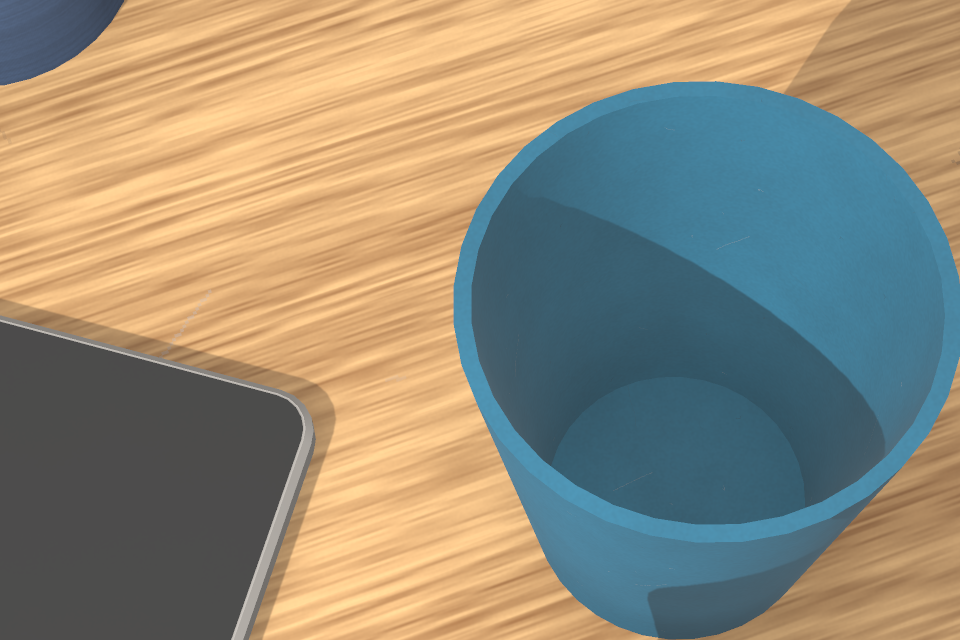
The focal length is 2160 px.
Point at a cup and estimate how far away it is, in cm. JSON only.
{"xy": [702, 343], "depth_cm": 44.6}
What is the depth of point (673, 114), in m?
0.38
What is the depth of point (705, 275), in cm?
42.5
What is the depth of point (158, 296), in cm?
47.5
